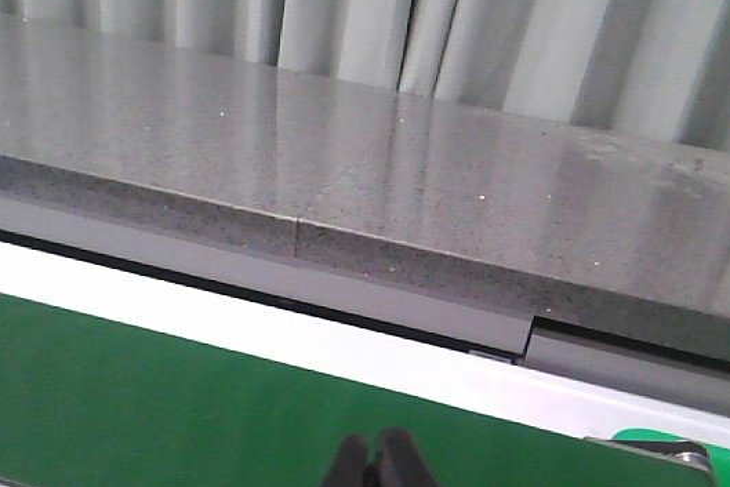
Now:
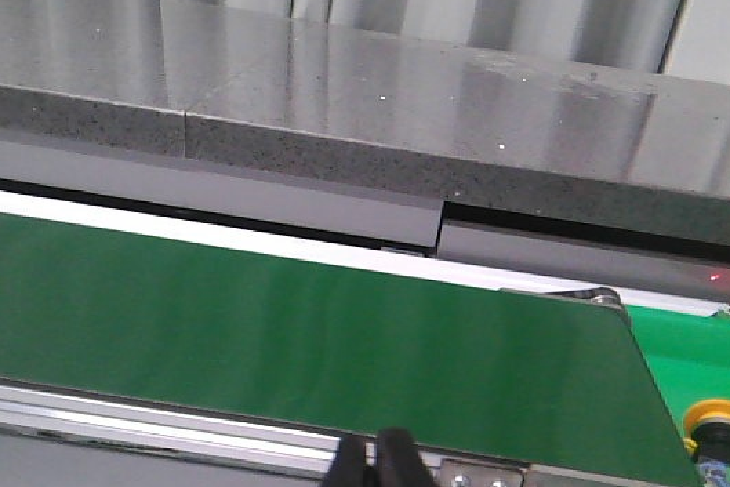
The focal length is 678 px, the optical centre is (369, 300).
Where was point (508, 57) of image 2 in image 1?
[611, 139]
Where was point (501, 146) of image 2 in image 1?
[596, 263]
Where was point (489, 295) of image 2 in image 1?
[566, 443]
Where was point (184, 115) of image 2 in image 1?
[296, 221]
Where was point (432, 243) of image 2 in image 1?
[520, 350]
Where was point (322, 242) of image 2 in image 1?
[412, 341]
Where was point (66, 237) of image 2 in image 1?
[189, 356]
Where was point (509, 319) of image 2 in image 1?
[592, 475]
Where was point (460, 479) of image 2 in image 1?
out of view
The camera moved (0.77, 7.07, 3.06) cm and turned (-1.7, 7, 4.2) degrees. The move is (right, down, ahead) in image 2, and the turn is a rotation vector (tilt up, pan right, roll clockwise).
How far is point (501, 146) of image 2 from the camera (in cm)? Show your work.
Same point in image 1: (596, 263)
Lens distortion: small
Without the rotation = (596, 263) rotated by (1.7, -7, -4.2) degrees = (504, 231)
Parallax in y = 231 - 146 = 85 px
Pixels from centre = 231 - 300 = -69 px
Depth = (focal length · move down - pixels from centre · move ahead) / parallax = (678 · 7.07 - (-69) · 3.06) / 85 = (4793.46 - (-211.14)) / 85 = 5004.6 / 85 = 58.9 cm
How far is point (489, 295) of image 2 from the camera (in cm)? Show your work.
Same point in image 1: (566, 443)
Lens distortion: small
Without the rotation = (566, 443) rotated by (1.7, -7, -4.2) degrees = (487, 407)
Parallax in y = 407 - 295 = 112 px
Pixels from centre = 407 - 300 = 107 px
Depth = (focal length · move down - pixels from centre · move ahead) / parallax = (678 · 7.07 - 107 · 3.06) / 112 = (4793.46 - 327.42) / 112 = 4466.04 / 112 = 39.9 cm
